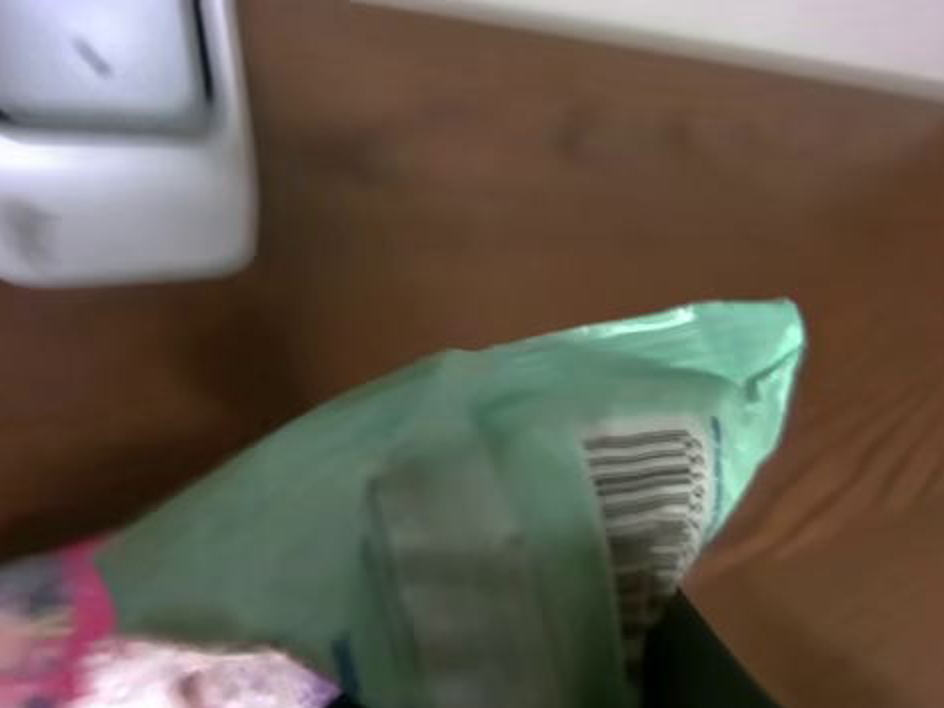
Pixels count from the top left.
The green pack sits 3 cm from the gripper's fingertips.
